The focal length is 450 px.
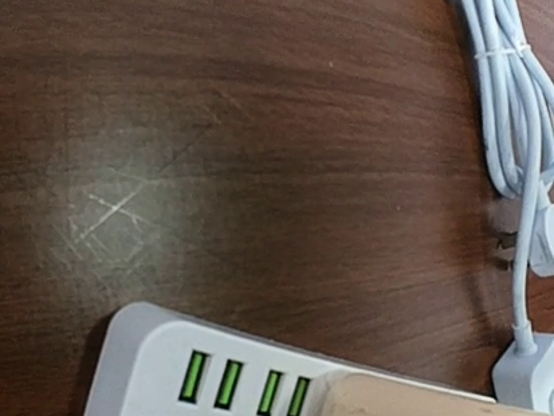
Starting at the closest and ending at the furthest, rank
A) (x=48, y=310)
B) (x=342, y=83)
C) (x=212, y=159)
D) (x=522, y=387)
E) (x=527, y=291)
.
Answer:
1. (x=48, y=310)
2. (x=212, y=159)
3. (x=342, y=83)
4. (x=522, y=387)
5. (x=527, y=291)

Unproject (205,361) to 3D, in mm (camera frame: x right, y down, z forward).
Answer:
(-16, 33, 94)

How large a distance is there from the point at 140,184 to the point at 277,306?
59mm

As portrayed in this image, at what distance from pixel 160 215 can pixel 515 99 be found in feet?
0.599

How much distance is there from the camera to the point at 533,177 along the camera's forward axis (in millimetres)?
192

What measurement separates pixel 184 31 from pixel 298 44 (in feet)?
0.144

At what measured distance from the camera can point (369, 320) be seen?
0.167 meters

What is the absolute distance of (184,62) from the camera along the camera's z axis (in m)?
0.133

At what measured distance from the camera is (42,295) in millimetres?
107

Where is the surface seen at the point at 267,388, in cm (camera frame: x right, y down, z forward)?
(-0.2, 4.2, 9.9)

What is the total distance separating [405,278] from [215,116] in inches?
3.99

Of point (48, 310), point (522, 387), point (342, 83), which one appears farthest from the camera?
point (522, 387)

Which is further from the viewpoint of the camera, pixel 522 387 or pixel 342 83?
pixel 522 387

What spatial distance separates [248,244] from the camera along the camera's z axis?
0.464 feet

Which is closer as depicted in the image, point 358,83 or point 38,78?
point 38,78

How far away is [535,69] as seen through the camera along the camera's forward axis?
7.87 inches

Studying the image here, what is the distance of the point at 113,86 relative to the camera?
12.1 centimetres

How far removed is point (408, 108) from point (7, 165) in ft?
0.509

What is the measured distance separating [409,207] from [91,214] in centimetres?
12.5

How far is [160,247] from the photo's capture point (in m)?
0.126

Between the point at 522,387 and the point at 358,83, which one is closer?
the point at 358,83

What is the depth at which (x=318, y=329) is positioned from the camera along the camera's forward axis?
0.504 feet

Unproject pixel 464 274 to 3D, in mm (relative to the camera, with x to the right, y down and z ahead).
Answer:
(91, 31, 203)
